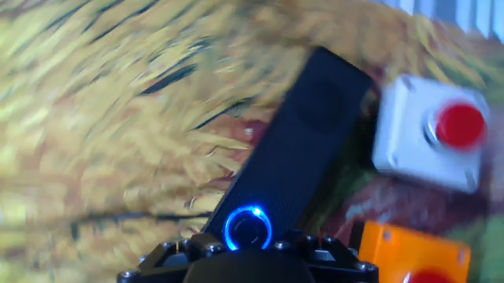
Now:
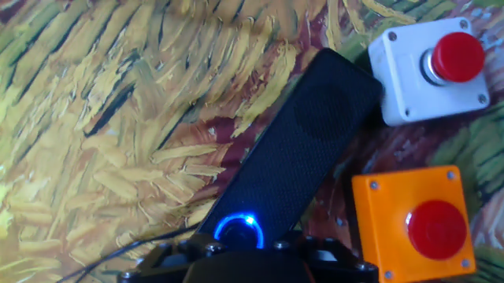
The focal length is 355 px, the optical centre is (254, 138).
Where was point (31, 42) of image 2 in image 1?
[120, 0]
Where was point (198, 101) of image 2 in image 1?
[247, 101]
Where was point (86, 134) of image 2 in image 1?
[137, 93]
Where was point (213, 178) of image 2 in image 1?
[233, 173]
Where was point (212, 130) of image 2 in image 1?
[249, 130]
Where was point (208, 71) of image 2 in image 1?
[264, 76]
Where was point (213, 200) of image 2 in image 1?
[224, 192]
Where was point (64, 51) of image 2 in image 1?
[145, 16]
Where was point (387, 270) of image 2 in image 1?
out of view
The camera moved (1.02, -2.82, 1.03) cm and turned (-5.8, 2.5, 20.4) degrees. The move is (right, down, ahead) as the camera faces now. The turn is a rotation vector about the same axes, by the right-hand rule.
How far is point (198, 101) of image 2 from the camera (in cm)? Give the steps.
Match in image 1: (247, 101)
Lens distortion: small
Corrected for the turn = (247, 101) rotated by (5.8, -2.5, -20.4) degrees = (212, 72)
Disparity in y = 72 − 101 = -29 px
Pixels from centre = 72 − 138 = -66 px
Depth = (focal length × move down − pixels from centre × move ahead) ÷ disparity = (355 × (-2.82) − (-66) × 1.03) ÷ (-29) = (-1001.1 − (-67.98)) ÷ (-29) = -933.12 ÷ (-29) = 32.2 cm
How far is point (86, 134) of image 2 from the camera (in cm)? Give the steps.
Match in image 1: (137, 93)
Lens distortion: small
Corrected for the turn = (137, 93) rotated by (5.8, -2.5, -20.4) degrees = (103, 104)
Disparity in y = 104 − 134 = -30 px
Pixels from centre = 104 − 138 = -34 px
Depth = (focal length × move down − pixels from centre × move ahead) ÷ disparity = (355 × (-2.82) − (-34) × 1.03) ÷ (-30) = (-1001.1 − (-35.02)) ÷ (-30) = -966.08 ÷ (-30) = 32.2 cm
